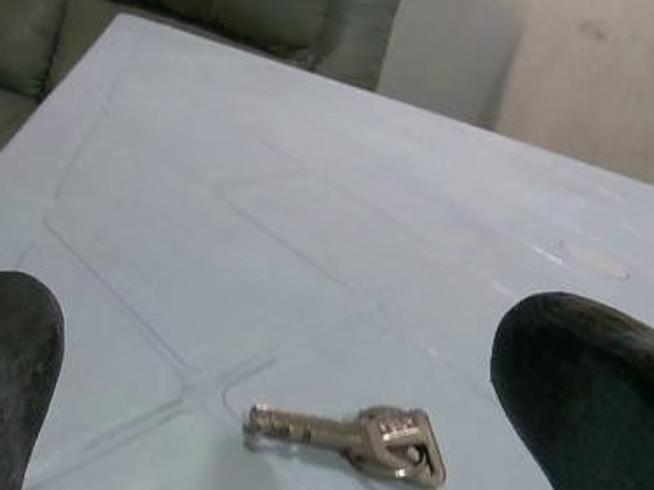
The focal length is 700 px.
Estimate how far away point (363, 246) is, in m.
0.374
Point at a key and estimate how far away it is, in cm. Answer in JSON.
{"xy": [388, 442], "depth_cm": 21.1}
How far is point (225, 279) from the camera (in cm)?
28.7
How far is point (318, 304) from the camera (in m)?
0.295
